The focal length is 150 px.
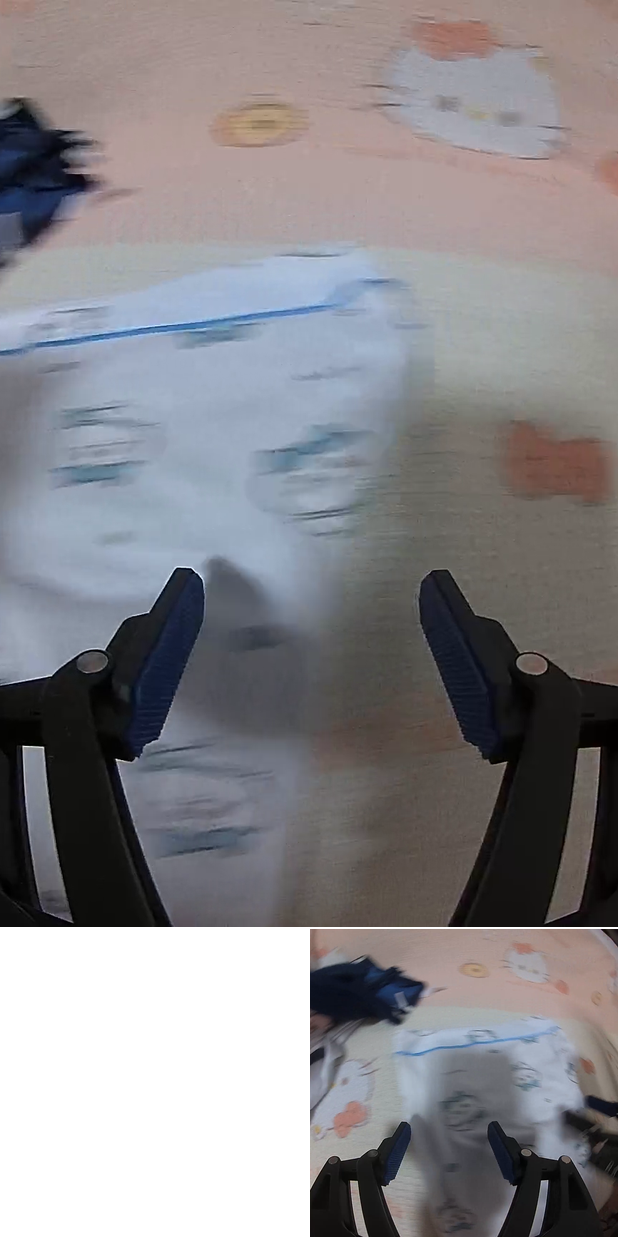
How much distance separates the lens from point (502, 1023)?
219mm

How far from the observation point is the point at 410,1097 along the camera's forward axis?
0.502 feet

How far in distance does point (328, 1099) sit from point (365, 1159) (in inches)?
5.96

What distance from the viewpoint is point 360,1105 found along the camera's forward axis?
0.140m

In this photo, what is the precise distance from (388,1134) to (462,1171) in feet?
0.281

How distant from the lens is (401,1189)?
0.107 metres

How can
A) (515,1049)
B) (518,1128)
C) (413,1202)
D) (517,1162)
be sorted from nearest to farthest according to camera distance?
(517,1162) → (413,1202) → (518,1128) → (515,1049)

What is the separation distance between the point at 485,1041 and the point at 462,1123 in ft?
0.381

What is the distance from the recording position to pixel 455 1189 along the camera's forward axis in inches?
4.51

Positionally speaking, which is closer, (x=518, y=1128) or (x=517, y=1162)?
(x=517, y=1162)

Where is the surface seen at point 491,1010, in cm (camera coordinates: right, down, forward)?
(5.1, -12.7, 23.3)

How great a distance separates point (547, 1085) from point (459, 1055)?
0.127m

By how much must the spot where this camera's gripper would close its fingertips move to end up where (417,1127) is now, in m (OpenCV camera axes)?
(-0.034, 0.008, 0.010)

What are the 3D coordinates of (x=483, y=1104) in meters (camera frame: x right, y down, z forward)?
(0.021, 0.023, 0.157)

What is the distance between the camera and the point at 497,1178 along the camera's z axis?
0.123 metres

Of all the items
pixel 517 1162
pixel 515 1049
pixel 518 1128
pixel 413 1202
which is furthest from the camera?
pixel 515 1049

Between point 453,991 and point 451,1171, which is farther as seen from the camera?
point 453,991

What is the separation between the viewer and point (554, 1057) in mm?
204

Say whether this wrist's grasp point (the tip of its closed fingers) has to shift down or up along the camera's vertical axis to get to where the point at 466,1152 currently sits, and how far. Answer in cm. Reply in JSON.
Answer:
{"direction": "down", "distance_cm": 3.1}

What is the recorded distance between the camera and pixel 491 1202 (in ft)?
0.360

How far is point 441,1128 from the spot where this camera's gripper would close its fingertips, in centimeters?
1.7

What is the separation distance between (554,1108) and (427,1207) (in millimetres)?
187

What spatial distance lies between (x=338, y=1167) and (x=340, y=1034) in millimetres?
213

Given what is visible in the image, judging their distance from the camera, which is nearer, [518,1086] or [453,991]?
[518,1086]

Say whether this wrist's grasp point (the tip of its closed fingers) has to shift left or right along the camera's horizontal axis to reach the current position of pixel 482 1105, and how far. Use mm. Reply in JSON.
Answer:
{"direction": "right", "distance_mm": 33}

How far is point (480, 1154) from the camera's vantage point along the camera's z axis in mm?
133

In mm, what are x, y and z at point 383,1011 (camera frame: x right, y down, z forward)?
(-112, -104, 168)
